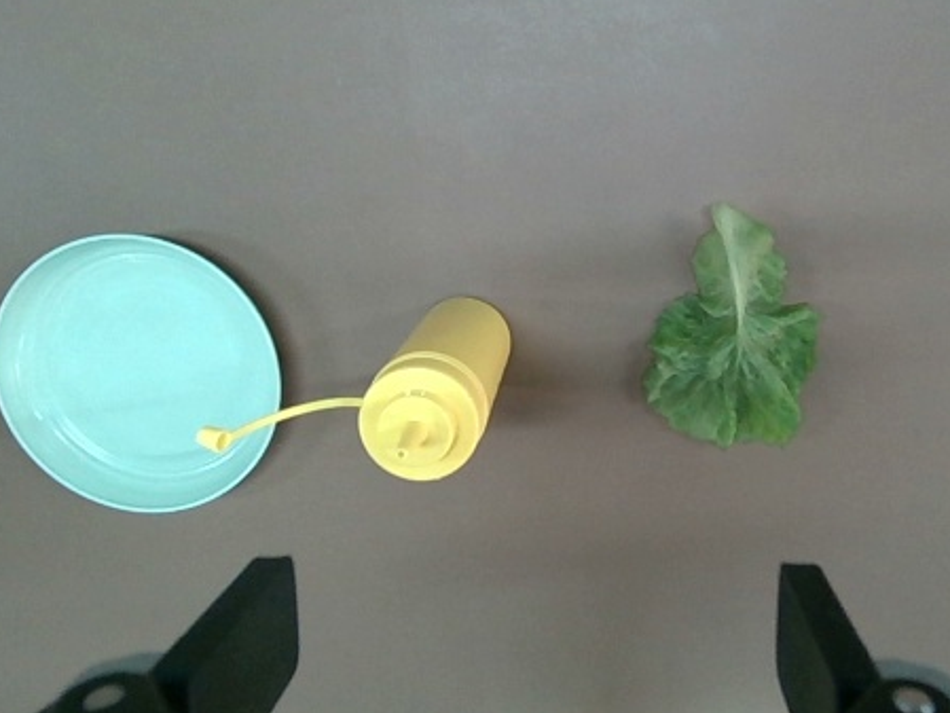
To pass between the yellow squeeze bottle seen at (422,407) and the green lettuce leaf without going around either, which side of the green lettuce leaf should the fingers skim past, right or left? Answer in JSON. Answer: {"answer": "left"}
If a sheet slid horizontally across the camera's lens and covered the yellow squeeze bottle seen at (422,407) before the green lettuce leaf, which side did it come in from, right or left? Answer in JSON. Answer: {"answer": "left"}
